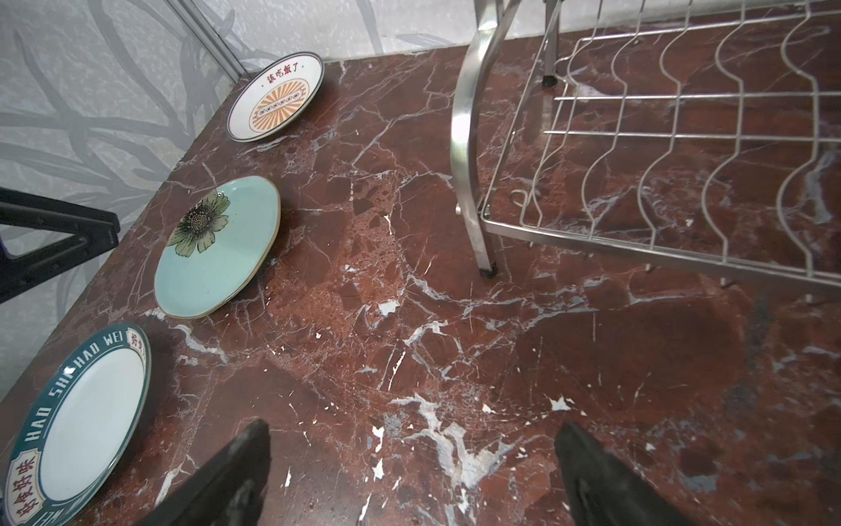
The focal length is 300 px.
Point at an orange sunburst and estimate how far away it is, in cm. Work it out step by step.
Location: (284, 99)
Edges: (251, 127), (307, 82)
Size in pixels = √((307 - 251)² + (127 - 82)²) = 72 px
Actual size ≈ 12.2 cm
Depth = focal length · actual size / size in pixels = 300 · 12.2 / 72 = 50.8 cm
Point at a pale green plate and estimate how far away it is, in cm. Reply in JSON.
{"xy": [223, 236], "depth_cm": 40.6}
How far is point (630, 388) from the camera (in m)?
0.20
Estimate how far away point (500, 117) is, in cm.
33.9
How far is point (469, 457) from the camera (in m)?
0.21
